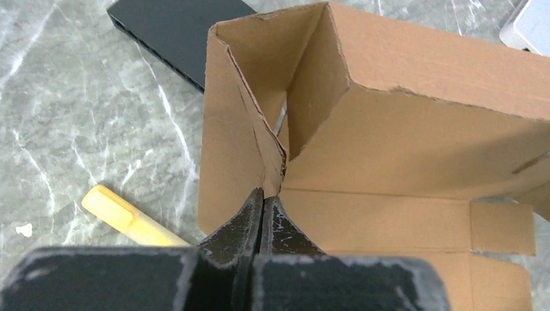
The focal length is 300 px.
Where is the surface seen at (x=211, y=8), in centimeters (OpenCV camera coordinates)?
(-6.4, -14.8, 30.5)

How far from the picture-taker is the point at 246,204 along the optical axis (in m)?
0.118

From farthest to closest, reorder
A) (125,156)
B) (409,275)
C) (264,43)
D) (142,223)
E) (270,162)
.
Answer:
(125,156)
(142,223)
(264,43)
(270,162)
(409,275)

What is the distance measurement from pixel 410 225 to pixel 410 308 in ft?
0.986

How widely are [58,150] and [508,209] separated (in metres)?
0.457

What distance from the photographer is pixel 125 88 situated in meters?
0.298

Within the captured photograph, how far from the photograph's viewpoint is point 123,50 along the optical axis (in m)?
0.305

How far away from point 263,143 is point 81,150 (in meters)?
0.229

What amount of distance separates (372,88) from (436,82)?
39 mm

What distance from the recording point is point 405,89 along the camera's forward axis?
0.135 m

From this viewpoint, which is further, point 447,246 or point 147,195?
point 447,246

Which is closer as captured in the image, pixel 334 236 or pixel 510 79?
pixel 510 79

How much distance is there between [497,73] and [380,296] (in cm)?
18.1

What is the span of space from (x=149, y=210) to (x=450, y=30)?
42.7cm

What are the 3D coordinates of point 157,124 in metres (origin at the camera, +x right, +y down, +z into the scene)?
(-0.115, -0.030, 0.298)

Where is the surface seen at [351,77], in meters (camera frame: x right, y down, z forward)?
(0.032, -0.033, 0.126)

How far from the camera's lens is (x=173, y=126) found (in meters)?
0.300

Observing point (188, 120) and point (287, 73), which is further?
point (188, 120)

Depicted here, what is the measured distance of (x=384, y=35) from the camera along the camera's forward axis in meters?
0.145

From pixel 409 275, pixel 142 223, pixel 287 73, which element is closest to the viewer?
pixel 409 275

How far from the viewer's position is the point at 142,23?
11.34 inches

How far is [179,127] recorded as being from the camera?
301mm

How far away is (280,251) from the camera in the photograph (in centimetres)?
7.5
